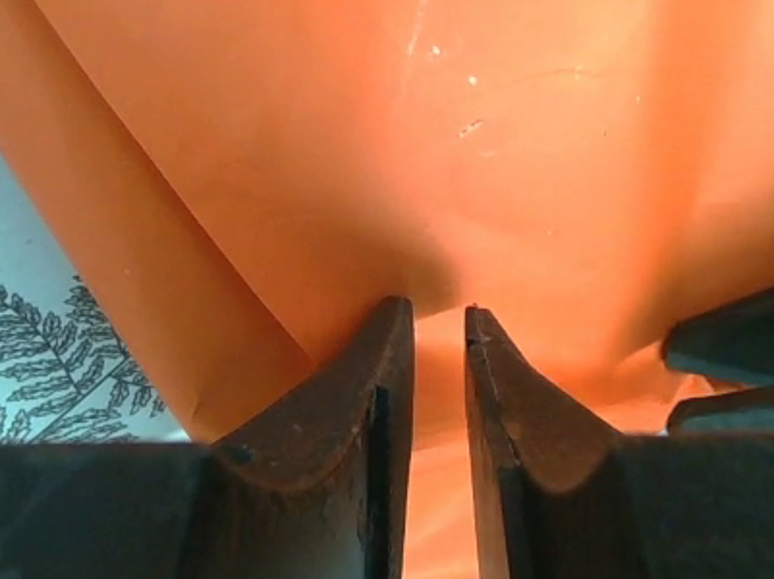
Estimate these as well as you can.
Operator: From the wrist camera view, is the orange sheet at column 537, row 37 on the gripper's left side?
Robot: Nope.
Operator: Along the approach vector, what's the offset from the TCP to the orange sheet at column 537, row 37 (mm)? No need to be exact.
Robot: Around 38 mm.
